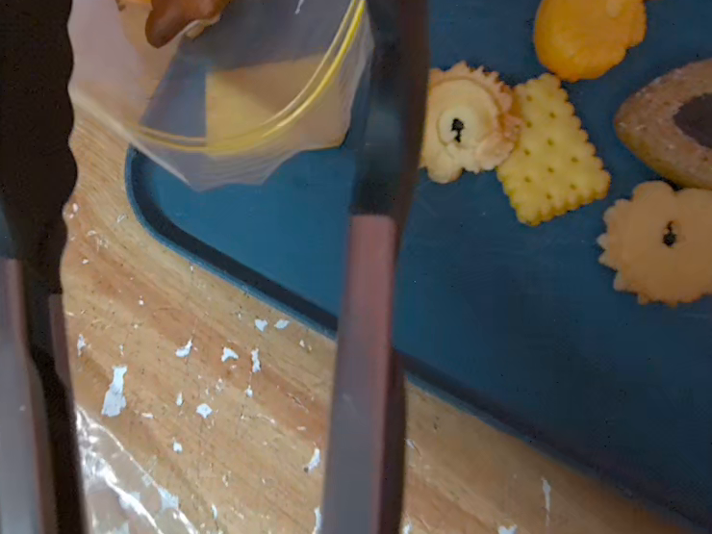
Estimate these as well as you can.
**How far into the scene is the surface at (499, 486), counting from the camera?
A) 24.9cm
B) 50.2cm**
A) 24.9cm

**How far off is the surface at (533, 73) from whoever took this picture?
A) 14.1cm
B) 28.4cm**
B) 28.4cm

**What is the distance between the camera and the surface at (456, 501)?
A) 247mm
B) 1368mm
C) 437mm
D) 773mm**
A) 247mm

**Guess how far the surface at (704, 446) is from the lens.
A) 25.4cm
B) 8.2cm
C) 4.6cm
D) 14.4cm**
A) 25.4cm

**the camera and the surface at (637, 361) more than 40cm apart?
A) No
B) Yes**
A) No

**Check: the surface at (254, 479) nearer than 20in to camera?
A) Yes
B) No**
A) Yes

